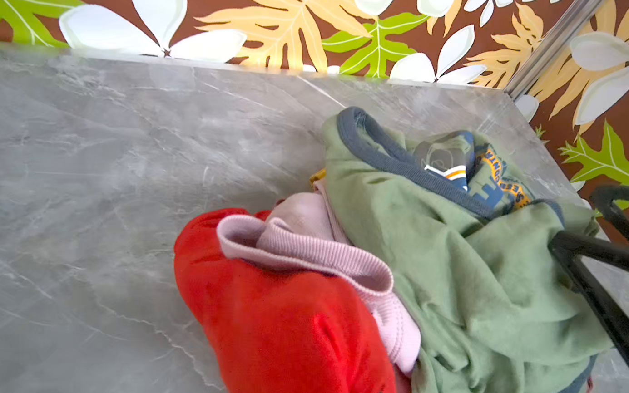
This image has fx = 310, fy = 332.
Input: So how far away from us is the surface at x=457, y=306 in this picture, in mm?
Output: About 177 millimetres
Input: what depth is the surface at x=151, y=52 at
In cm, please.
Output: About 48.8 centimetres
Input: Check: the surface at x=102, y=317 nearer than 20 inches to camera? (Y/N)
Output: Y
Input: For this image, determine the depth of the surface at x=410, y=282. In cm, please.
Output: About 18.0 centimetres
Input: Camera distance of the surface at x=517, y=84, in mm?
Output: About 680 millimetres
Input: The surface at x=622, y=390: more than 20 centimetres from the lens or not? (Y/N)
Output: Y
